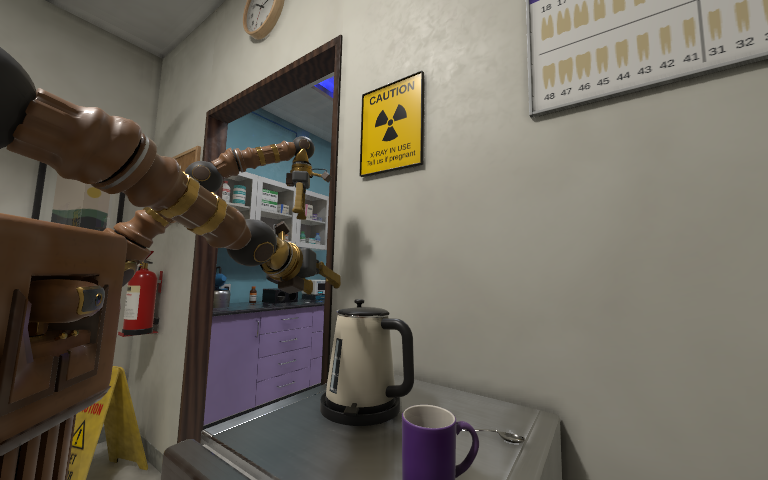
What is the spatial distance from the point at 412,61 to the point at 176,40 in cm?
217.7

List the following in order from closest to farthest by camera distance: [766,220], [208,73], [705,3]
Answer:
[766,220] < [705,3] < [208,73]

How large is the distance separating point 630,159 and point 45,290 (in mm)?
1125

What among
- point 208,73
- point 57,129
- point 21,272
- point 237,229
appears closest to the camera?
point 57,129

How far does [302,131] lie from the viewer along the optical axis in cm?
357.6

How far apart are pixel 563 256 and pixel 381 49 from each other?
3.058ft

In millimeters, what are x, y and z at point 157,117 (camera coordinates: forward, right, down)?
(2378, -1740, -941)

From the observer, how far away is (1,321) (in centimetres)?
43.6

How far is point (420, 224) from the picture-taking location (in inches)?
37.51

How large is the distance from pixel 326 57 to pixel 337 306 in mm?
1046

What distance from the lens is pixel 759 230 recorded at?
0.553m

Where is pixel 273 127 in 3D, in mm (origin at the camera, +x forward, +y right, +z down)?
(3256, -1162, -1183)

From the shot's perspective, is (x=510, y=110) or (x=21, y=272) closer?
(x=21, y=272)

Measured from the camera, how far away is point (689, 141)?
0.618 m

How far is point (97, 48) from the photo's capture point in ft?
6.967

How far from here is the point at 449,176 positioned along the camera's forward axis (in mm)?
913

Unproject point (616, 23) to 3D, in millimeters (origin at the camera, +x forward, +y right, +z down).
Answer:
(703, 528, -492)

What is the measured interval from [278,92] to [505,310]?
1503 millimetres

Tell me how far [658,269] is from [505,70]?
2.005ft

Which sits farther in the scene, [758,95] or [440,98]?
[440,98]

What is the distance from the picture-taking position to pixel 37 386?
0.489 metres

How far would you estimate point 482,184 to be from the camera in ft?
2.799

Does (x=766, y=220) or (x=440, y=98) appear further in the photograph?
(x=440, y=98)
